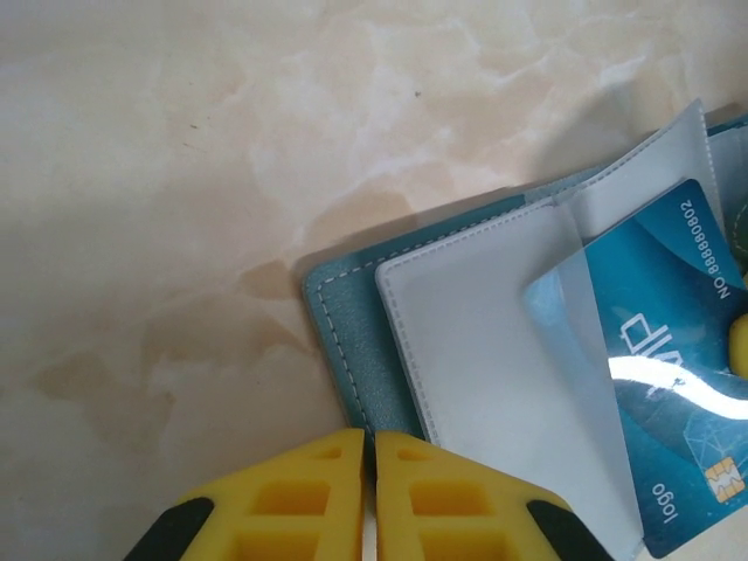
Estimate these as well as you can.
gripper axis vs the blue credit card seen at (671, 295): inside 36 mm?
No.
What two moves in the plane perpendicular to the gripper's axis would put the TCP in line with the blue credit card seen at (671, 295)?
72 mm right, 22 mm up.
